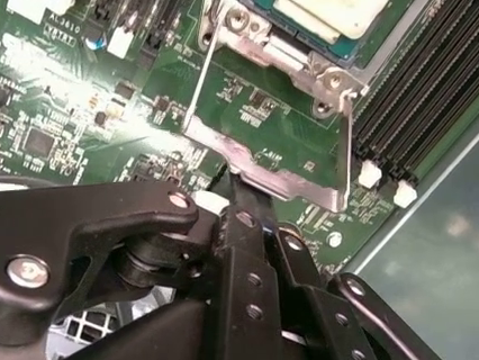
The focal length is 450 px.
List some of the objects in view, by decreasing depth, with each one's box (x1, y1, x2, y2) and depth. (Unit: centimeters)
- black square chip: [24, 128, 55, 158], 19.6 cm
- white plastic connector: [394, 181, 417, 208], 19.4 cm
- white plastic connector: [358, 160, 382, 189], 18.8 cm
- white plastic connector: [107, 26, 135, 60], 15.8 cm

